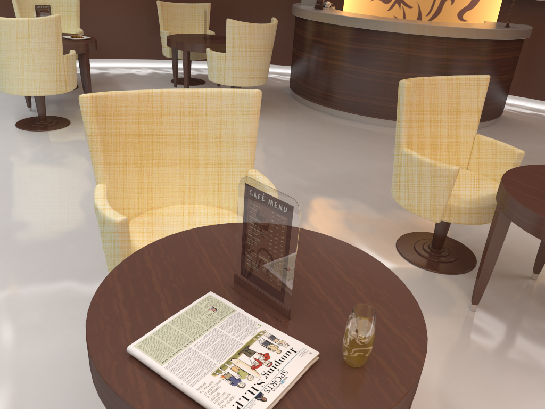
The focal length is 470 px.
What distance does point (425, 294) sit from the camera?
8.20 feet

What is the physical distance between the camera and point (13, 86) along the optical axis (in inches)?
159

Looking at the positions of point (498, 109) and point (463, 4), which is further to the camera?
point (463, 4)

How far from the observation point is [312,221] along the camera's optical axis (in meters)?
3.14

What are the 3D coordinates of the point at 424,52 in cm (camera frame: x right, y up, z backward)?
(156, 156, -485)

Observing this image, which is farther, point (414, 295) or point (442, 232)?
point (442, 232)

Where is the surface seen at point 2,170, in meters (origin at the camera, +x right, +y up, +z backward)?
(-2.00, 0.25, -3.50)

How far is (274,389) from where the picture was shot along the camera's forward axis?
0.97 m

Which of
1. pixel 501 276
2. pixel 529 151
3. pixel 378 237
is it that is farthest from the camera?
pixel 529 151

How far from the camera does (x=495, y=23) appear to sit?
18.6 ft

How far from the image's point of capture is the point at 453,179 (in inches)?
91.9

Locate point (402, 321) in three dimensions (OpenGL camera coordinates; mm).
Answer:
(338, -306, -1230)

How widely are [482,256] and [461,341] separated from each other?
1.38 ft

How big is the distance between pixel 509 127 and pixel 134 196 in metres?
5.06

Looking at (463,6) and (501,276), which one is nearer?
(501,276)

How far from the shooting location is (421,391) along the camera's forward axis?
1905 millimetres

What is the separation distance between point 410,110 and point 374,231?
0.91 meters

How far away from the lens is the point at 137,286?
1284 millimetres

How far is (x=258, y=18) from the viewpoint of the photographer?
7356 mm

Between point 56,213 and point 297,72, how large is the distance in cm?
377

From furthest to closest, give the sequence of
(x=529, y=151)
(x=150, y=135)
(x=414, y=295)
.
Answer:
1. (x=529, y=151)
2. (x=414, y=295)
3. (x=150, y=135)

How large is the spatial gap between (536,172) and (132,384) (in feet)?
7.01

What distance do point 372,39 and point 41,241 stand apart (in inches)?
149
